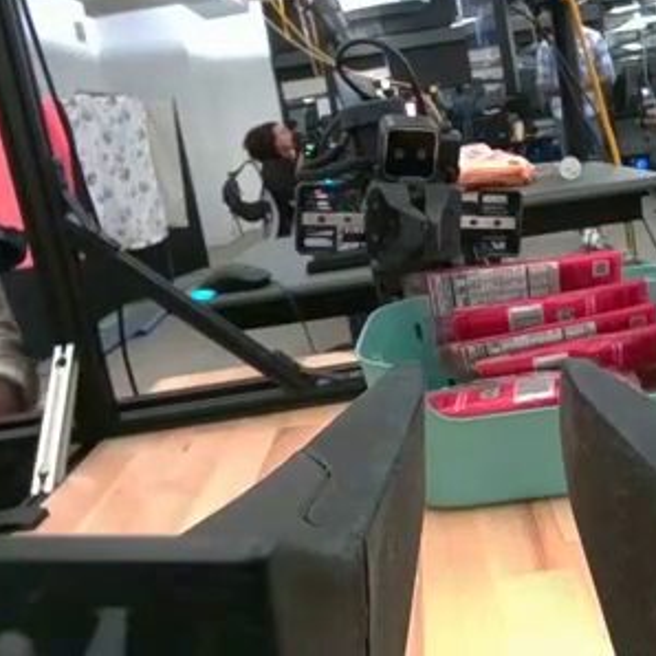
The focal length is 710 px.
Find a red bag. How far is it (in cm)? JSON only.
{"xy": [485, 322], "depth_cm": 56.9}
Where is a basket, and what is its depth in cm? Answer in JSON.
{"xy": [494, 461], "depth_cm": 48.7}
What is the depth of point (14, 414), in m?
0.83
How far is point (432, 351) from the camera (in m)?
0.61
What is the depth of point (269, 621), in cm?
3.5
